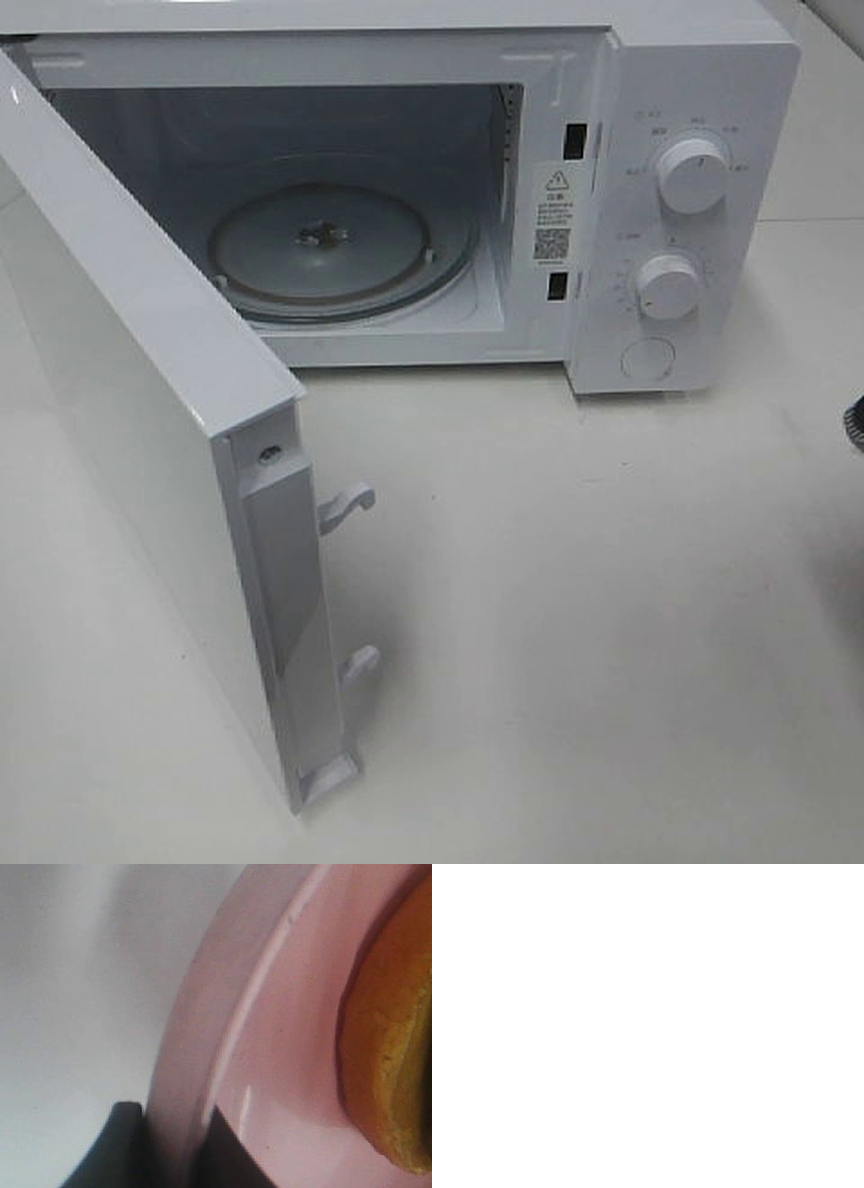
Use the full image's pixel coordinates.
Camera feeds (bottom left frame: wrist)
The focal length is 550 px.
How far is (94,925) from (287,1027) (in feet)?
0.27

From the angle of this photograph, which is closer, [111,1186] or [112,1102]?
[111,1186]

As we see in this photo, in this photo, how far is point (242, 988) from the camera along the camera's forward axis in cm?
8.8

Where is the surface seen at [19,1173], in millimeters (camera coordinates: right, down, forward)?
(-72, 54, 200)

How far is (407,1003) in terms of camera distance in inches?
5.97

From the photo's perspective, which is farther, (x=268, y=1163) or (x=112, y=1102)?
(x=112, y=1102)

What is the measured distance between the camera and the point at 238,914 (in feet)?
0.33

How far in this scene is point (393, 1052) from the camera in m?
0.15

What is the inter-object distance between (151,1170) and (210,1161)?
13 mm

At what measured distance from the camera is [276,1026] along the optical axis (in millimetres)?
151

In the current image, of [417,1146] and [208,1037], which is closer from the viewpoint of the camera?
[208,1037]

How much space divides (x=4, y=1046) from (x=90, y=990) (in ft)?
0.12

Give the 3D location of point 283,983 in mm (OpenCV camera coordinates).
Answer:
(18, -11, 147)

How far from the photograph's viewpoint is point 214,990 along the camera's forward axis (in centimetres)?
9.5

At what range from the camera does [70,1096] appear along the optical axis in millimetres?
206

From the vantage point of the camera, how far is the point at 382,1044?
15.6 centimetres

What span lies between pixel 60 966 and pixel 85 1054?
0.119 feet
